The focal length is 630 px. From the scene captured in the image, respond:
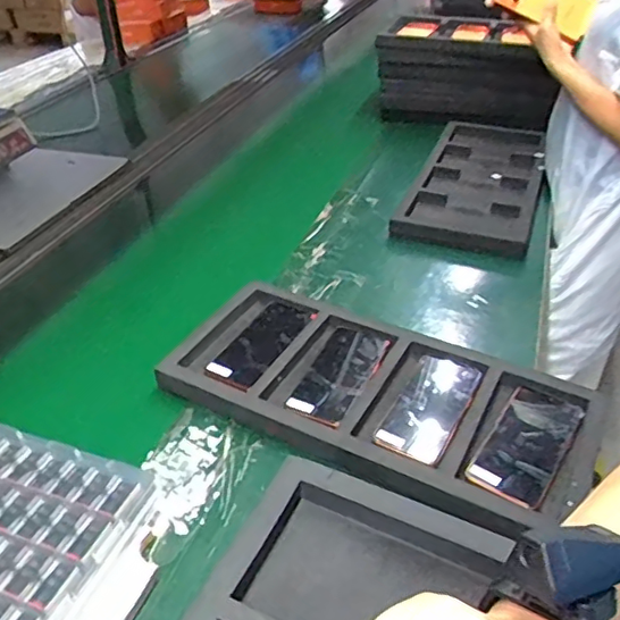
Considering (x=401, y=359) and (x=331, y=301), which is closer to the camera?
(x=401, y=359)

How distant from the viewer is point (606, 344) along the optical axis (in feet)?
4.176

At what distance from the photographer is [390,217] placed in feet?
3.668

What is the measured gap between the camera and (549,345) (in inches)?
49.01

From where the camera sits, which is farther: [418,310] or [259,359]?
[418,310]

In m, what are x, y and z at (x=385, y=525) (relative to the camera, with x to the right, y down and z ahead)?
(0.055, 0.157, 0.463)

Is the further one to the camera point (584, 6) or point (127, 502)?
point (584, 6)

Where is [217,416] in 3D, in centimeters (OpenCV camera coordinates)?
(-10.8, 12.4, 74.3)

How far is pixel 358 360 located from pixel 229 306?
208mm

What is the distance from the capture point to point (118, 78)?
7.118 feet

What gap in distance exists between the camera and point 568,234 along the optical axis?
1.124 metres

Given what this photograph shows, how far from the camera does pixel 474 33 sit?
4.698ft

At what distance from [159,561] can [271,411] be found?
193 millimetres

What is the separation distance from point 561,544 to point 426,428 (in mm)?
393

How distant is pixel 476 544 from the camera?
43.2 centimetres

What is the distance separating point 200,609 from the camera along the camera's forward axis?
1.301 feet

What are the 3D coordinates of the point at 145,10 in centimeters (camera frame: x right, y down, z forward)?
(-68.1, -124.3, 263.6)

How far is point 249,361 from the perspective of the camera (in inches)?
31.50

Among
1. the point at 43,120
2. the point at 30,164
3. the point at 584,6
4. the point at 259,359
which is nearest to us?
the point at 259,359

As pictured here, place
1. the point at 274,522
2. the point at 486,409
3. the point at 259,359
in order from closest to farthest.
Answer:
the point at 274,522 < the point at 486,409 < the point at 259,359

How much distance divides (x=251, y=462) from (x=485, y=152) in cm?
92.1

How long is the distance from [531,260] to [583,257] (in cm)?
9.3

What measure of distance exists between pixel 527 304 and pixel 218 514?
554 millimetres
